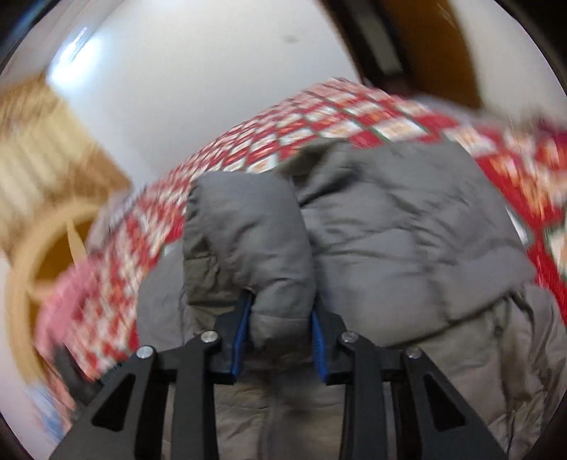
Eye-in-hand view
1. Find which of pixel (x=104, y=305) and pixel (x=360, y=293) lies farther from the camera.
pixel (x=104, y=305)
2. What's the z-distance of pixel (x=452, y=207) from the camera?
about 127 mm
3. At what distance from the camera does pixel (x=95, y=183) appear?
about 1177 mm
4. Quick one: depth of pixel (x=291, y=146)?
about 441 mm
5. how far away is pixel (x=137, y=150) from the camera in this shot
about 1794 mm
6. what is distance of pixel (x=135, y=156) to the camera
about 1735 mm
